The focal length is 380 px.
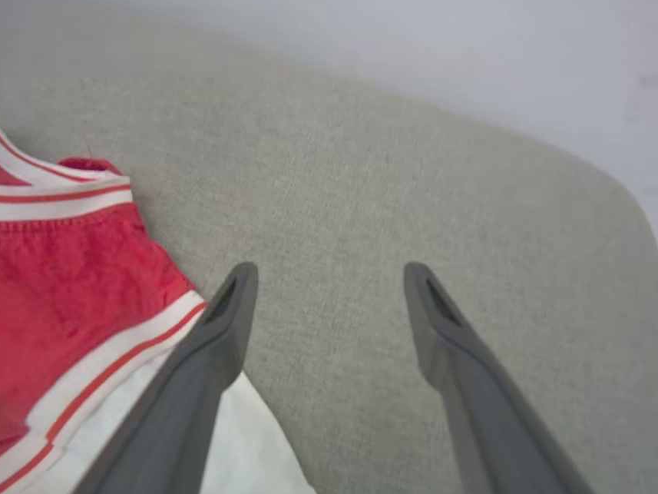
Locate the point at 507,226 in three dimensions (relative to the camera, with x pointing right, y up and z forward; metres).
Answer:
(0.137, 0.016, 0.286)

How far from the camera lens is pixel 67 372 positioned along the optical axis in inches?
6.88

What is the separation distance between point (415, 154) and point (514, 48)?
9.75 inches

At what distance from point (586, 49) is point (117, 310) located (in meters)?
0.52

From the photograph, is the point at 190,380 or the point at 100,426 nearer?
the point at 190,380

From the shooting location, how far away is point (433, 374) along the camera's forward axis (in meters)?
0.08

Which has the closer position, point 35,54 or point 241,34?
point 35,54

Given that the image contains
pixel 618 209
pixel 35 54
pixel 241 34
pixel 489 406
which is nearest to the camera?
pixel 489 406

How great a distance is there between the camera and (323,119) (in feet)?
1.01

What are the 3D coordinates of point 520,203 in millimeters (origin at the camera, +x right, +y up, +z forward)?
(156, 36, 304)

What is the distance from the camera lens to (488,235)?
278 millimetres

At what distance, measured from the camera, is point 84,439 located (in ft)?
0.56

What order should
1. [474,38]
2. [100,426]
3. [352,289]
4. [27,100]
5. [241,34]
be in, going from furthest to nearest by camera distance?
1. [241,34]
2. [474,38]
3. [27,100]
4. [352,289]
5. [100,426]

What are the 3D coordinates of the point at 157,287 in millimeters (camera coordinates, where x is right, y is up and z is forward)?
(-94, -22, 201)

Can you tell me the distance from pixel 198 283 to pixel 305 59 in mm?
418

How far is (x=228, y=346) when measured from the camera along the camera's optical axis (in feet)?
0.28

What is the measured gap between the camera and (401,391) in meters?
0.21

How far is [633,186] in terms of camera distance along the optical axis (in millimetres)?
518

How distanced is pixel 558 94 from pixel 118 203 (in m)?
0.50

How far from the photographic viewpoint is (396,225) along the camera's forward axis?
0.867 feet

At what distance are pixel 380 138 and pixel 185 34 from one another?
210mm

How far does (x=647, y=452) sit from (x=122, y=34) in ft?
1.65

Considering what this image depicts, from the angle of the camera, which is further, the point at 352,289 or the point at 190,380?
the point at 352,289
